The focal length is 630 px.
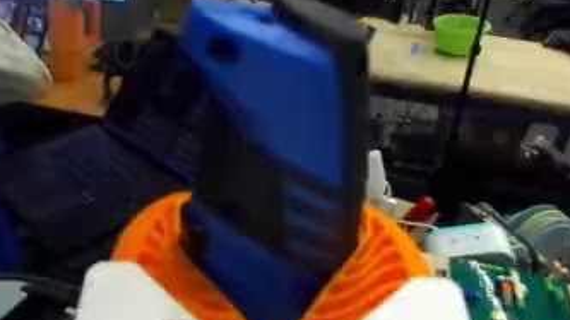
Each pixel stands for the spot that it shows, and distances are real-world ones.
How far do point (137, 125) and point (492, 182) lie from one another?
5.083ft

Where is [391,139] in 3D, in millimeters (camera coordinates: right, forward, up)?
(506, 3044, 98)

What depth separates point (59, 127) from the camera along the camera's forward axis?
1.572m

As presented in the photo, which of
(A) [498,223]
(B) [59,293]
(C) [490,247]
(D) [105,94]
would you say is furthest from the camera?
(D) [105,94]

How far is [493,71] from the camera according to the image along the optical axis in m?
2.355

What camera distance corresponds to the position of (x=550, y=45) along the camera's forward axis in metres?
2.889

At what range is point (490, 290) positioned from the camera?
33.03 inches

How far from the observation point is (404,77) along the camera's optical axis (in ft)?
7.106

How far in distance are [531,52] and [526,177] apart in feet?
2.353

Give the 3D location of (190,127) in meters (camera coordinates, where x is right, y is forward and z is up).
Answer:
(-0.156, 1.031, 0.054)

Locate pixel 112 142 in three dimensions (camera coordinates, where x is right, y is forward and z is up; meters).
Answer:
(-0.312, 1.114, 0.031)

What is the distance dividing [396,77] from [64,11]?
109.5 cm

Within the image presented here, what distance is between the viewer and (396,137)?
3.028 metres

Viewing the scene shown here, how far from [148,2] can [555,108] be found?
1418 millimetres

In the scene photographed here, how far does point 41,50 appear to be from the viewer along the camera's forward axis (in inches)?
71.19

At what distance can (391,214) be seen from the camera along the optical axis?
3.930 feet

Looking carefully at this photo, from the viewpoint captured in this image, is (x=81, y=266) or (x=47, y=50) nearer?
(x=81, y=266)

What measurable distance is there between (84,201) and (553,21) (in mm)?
5720

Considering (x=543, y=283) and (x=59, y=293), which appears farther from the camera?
(x=543, y=283)

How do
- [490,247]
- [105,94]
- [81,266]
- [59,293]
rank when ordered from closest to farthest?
1. [59,293]
2. [81,266]
3. [490,247]
4. [105,94]

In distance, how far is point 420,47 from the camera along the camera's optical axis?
257.4 centimetres

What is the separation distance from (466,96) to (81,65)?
1209 mm
